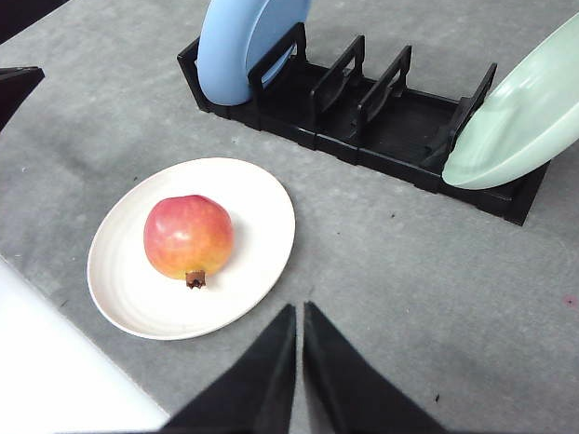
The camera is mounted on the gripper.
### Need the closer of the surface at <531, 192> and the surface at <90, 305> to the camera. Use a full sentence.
From the camera's viewpoint, the closer of the surface at <531, 192> and the surface at <90, 305> is the surface at <531, 192>.

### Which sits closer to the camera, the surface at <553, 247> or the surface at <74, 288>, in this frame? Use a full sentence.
Comparing the surface at <553, 247> with the surface at <74, 288>, the nearer to the camera is the surface at <553, 247>.

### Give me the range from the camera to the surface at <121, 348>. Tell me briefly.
The surface at <121, 348> is at a depth of 377 mm.

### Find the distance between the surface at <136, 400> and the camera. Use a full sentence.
Relative to the camera, the surface at <136, 400> sits at a depth of 347 mm.

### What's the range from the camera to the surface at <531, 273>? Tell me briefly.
The depth of the surface at <531, 273> is 350 mm.

